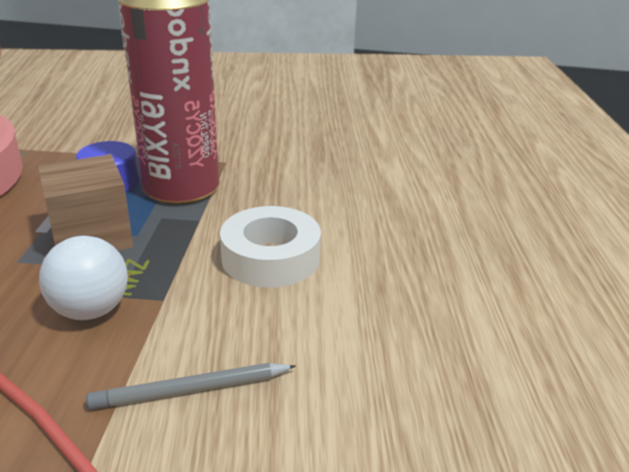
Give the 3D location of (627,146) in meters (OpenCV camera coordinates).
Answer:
(0.258, -0.074, 0.549)

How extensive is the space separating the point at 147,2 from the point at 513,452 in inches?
11.89

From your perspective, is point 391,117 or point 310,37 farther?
point 310,37

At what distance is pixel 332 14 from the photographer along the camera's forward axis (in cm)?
166.9

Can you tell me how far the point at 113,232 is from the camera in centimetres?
39.4

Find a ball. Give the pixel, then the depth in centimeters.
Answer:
(83, 278), 32.2 centimeters

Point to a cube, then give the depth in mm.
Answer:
(86,200), 377 mm

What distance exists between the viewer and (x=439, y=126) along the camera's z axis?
575mm

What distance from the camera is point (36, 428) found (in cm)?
28.6

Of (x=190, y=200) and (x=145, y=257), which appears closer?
(x=145, y=257)

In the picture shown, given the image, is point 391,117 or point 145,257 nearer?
point 145,257

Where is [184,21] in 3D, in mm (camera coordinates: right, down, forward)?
(-75, -124, 385)

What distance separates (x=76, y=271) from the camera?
32.1 centimetres

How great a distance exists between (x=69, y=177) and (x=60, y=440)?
168mm

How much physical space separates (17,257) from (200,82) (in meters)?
0.15

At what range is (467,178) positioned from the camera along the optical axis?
1.617 ft

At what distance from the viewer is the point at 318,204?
1.496 ft

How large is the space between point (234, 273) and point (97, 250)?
0.08 metres

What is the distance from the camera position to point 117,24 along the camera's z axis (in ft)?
11.63
